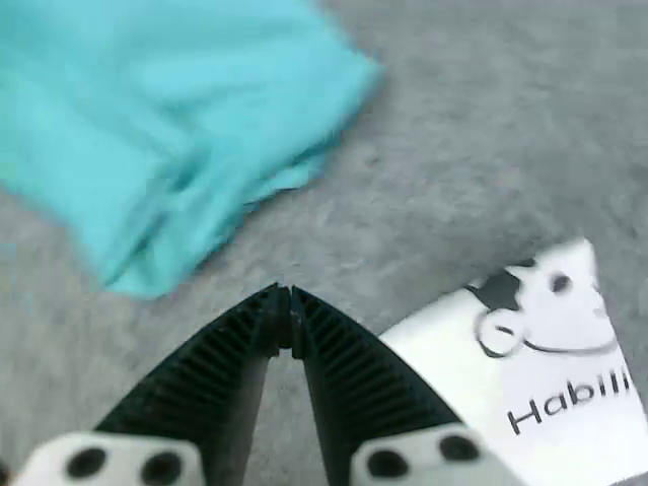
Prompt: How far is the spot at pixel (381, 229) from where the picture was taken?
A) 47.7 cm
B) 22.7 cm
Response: B)

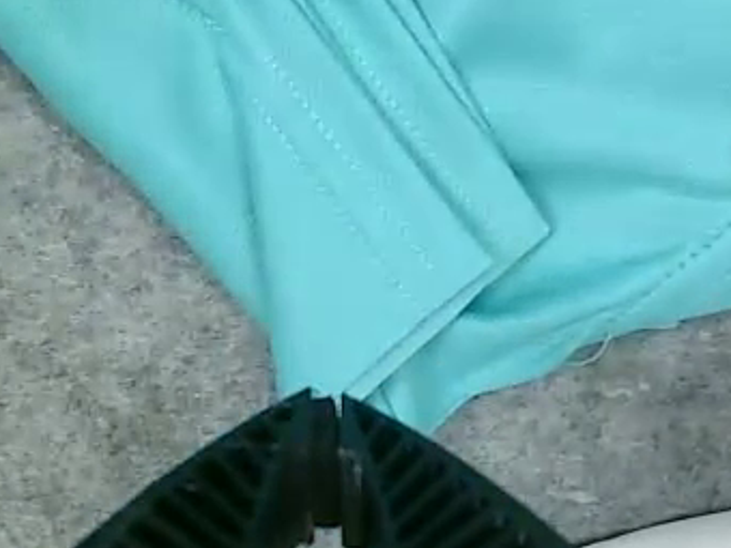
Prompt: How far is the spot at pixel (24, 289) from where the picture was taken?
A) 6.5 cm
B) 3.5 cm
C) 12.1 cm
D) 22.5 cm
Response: D)

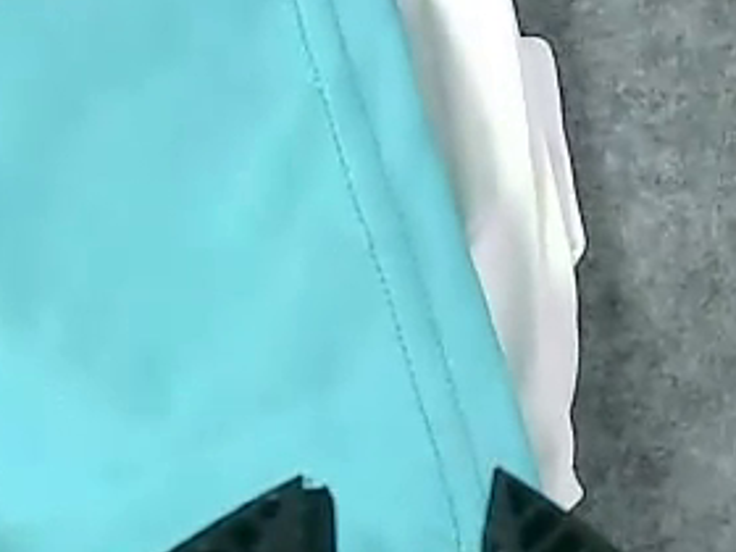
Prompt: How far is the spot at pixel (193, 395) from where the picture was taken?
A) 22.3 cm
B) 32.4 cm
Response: A)

